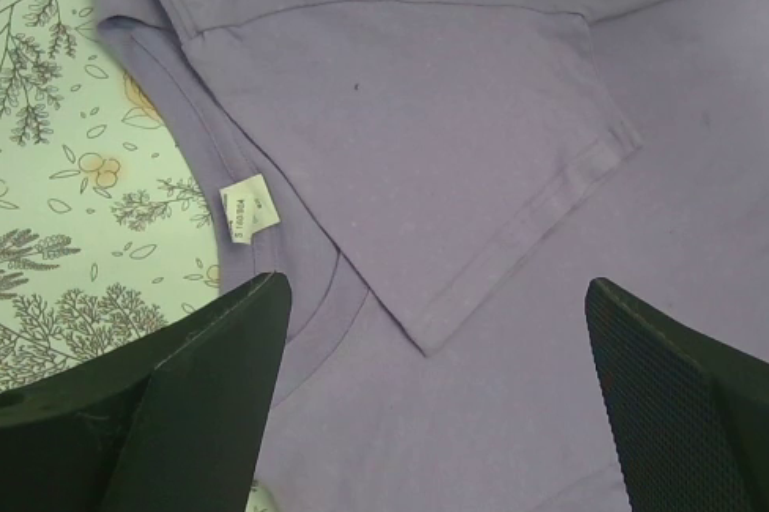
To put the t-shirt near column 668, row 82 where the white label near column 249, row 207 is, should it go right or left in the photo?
left
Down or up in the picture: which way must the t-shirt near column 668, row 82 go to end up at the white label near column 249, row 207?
down
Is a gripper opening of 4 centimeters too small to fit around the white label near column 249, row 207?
no
